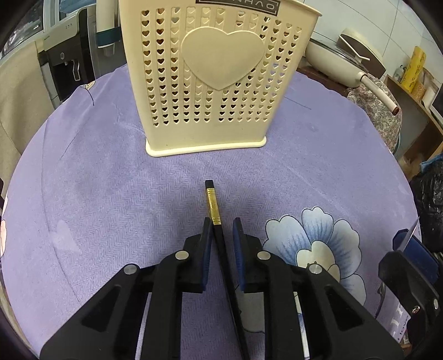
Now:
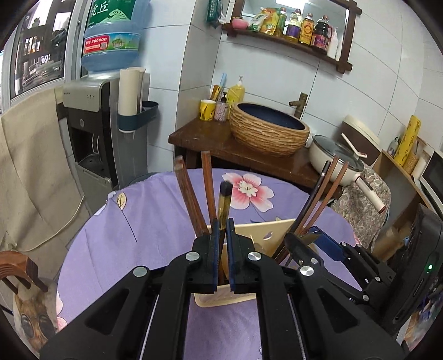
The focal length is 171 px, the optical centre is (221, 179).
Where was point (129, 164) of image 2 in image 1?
hidden
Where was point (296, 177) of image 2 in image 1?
hidden
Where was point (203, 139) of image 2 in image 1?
hidden
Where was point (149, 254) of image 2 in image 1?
[104, 111]
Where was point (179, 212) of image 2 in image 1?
hidden
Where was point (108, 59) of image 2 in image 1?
out of view
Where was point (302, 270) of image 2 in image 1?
on the gripper
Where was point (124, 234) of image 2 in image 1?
[84, 104]
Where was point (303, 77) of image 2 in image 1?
out of view
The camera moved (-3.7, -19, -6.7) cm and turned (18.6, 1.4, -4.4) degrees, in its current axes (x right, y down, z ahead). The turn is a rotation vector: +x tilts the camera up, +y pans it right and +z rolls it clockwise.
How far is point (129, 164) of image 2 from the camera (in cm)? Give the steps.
In image 1: hidden, so can't triangulate
Depth: about 73.5 cm
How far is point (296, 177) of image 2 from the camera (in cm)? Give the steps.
In image 1: hidden, so can't triangulate
Depth: about 63.1 cm
